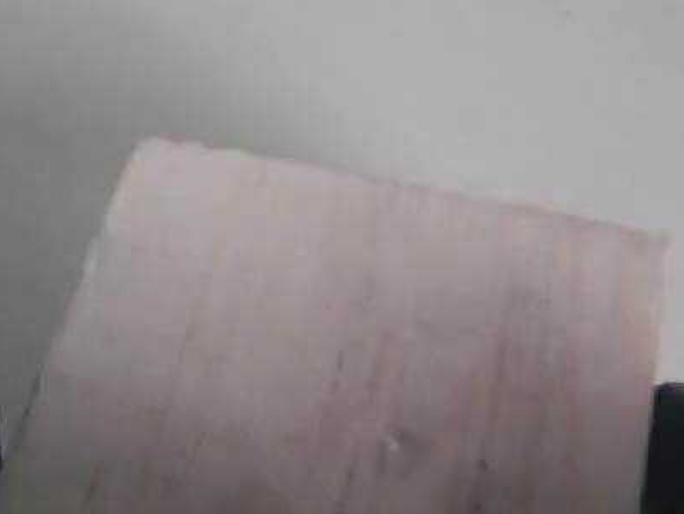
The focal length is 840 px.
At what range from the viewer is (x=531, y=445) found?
9.9 centimetres

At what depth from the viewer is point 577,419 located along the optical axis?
10.0 cm

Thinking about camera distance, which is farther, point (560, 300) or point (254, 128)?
point (254, 128)

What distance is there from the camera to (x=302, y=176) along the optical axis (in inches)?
4.40

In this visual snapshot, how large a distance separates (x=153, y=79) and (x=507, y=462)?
0.15 m

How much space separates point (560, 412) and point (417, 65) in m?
0.13

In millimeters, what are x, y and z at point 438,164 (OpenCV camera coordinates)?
(23, -22, 199)

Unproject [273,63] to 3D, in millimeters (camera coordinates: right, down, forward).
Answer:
(-18, -49, 211)

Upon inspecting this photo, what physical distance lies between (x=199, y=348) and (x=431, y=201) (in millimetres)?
35

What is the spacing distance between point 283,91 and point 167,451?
12.7cm

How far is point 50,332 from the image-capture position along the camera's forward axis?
0.633ft

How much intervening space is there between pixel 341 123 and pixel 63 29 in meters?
0.08

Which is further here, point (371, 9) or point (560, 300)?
point (371, 9)

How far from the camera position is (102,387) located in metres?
0.10

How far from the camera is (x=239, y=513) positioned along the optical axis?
0.10 metres

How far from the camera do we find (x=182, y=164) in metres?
0.11

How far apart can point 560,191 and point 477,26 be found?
0.05m

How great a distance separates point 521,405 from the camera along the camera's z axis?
0.10 meters

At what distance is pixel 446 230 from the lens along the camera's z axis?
109mm

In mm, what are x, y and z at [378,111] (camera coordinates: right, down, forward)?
(9, -36, 205)

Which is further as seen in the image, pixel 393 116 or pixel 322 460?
pixel 393 116
